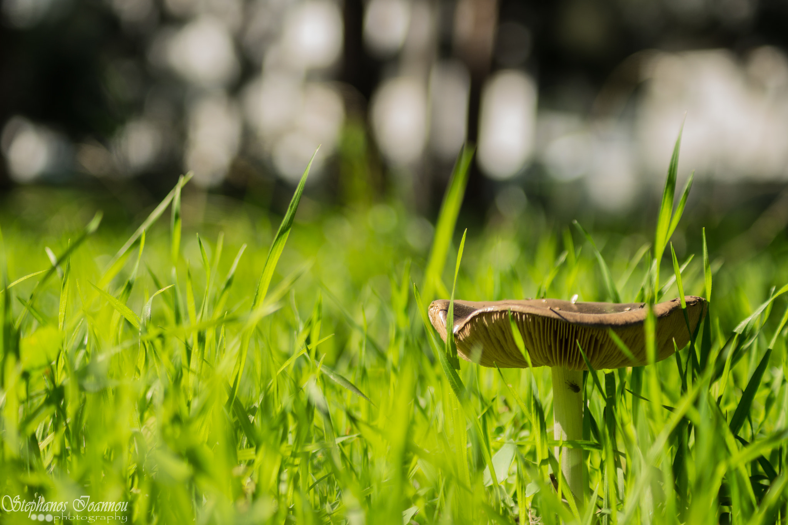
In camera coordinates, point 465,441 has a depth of 16.3 centimetres.
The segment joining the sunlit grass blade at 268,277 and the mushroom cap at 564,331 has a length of 8.6 centimetres.
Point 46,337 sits 17.6 centimetres from the camera.
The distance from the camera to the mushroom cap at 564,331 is 16.9 centimetres.
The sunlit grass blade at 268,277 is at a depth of 18.1 centimetres.
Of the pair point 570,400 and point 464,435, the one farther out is point 570,400.
